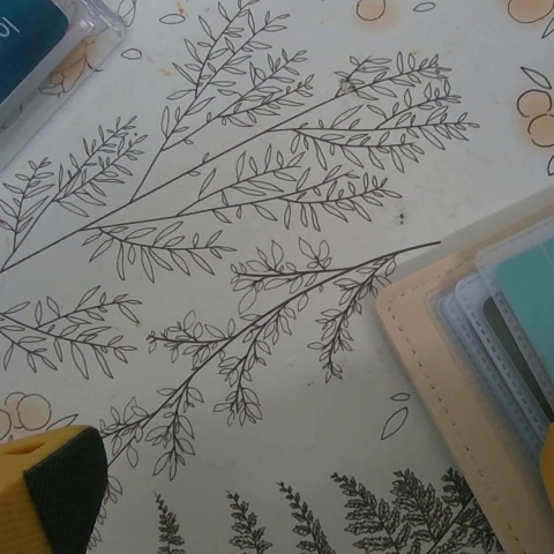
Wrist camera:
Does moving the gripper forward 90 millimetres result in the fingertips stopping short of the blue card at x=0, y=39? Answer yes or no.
no
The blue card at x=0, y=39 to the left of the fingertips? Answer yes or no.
yes
